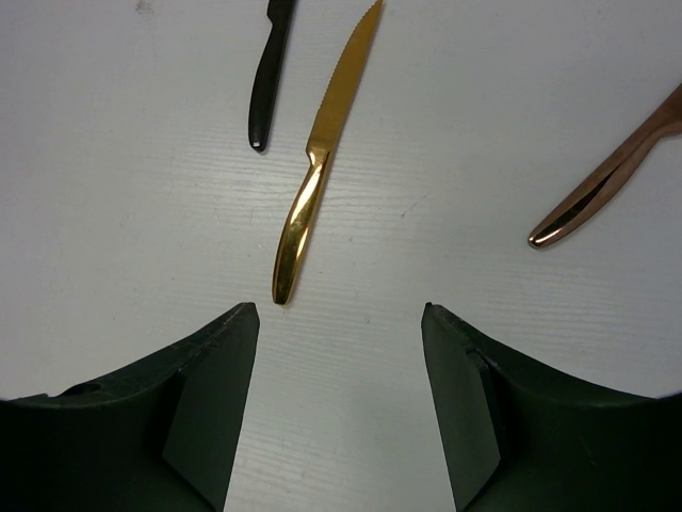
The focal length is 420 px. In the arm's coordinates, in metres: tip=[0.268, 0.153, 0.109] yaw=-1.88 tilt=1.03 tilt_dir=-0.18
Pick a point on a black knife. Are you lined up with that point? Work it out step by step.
Black knife: at (269, 86)
Where the gripper would land, going straight down: (379, 316)
Offset right in the image ≈ -0.072 m
Offset up in the image ≈ 0.157 m
Image right, in the arm's axes = (cos(yaw), sin(yaw)) = (cos(-1.88), sin(-1.88)) = (-0.304, -0.953)
Image up, in the arm's axes = (-sin(yaw), cos(yaw)) = (0.953, -0.304)
Move = offset right × image right + offset up × image up = -0.072 × (-0.304, -0.953) + 0.157 × (0.953, -0.304) = (0.172, 0.021) m
New position = tip + move = (0.268, 0.153) + (0.172, 0.021) = (0.440, 0.174) m
Length of the move = √(0.172² + 0.021²) = 0.173 m
Lined up (within 0.02 m)? 0.173 ≥ 0.02, so no
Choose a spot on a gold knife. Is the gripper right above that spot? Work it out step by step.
Gold knife: at (321, 160)
Where the gripper would land, going straight down: (379, 316)
Offset right in the image ≈ -0.036 m
Offset up in the image ≈ 0.102 m
Image right, in the arm's axes = (cos(yaw), sin(yaw)) = (cos(-1.88), sin(-1.88)) = (-0.304, -0.953)
Image up, in the arm's axes = (-sin(yaw), cos(yaw)) = (0.953, -0.304)
Move = offset right × image right + offset up × image up = -0.036 × (-0.304, -0.953) + 0.102 × (0.953, -0.304) = (0.108, 0.003) m
New position = tip + move = (0.268, 0.153) + (0.108, 0.003) = (0.376, 0.156) m
Length of the move = √(0.108² + 0.003²) = 0.108 m
Lined up (within 0.02 m)? 0.108 ≥ 0.02, so no
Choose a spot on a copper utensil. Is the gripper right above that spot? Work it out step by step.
Copper utensil: at (602, 181)
Where the gripper would land, going straight down: (379, 316)
Offset right in the image ≈ 0.128 m
Offset up in the image ≈ 0.075 m
Image right, in the arm's axes = (cos(yaw), sin(yaw)) = (cos(-1.88), sin(-1.88)) = (-0.304, -0.953)
Image up, in the arm's axes = (-sin(yaw), cos(yaw)) = (0.953, -0.304)
Move = offset right × image right + offset up × image up = 0.128 × (-0.304, -0.953) + 0.075 × (0.953, -0.304) = (0.033, -0.145) m
New position = tip + move = (0.268, 0.153) + (0.033, -0.145) = (0.301, 0.008) m
Length of the move = √(0.033² + (-0.145)²) = 0.149 m
Lined up (within 0.02 m)? 0.149 ≥ 0.02, so no
